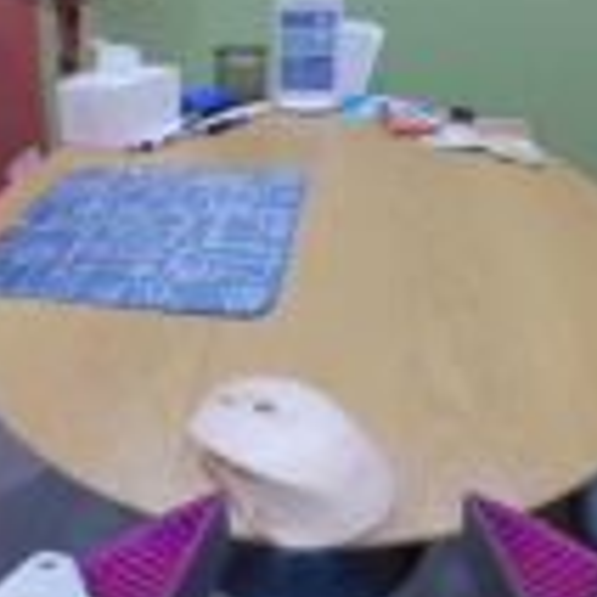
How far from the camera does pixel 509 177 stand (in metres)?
0.583

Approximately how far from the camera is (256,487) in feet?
0.702

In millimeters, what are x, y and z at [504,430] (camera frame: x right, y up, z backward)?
(124, -80, -273)

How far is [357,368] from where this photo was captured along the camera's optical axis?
0.314 meters

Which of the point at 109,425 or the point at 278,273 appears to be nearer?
the point at 109,425

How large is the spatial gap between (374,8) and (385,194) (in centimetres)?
109.2

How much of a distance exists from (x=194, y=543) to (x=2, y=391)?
9.46 inches

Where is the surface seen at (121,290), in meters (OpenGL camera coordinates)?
(-0.140, 0.008, -0.370)

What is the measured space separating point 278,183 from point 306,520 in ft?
1.269

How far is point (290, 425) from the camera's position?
22.4 centimetres

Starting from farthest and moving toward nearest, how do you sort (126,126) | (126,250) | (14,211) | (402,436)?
(126,126), (14,211), (126,250), (402,436)

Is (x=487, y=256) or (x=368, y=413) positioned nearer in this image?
(x=368, y=413)

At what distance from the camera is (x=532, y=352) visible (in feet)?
1.074

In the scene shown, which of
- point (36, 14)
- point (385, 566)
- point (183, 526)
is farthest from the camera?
point (36, 14)

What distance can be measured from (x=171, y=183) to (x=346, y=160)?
0.700ft

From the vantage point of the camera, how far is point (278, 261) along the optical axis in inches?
15.75

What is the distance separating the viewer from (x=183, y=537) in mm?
123

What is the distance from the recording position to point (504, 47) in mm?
1286

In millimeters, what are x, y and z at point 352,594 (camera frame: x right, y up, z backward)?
(91, -558, -810)

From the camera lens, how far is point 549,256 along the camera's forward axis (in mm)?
435

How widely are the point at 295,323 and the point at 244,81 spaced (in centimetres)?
53.8

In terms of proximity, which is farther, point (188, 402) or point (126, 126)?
point (126, 126)

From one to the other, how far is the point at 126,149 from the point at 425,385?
496 mm
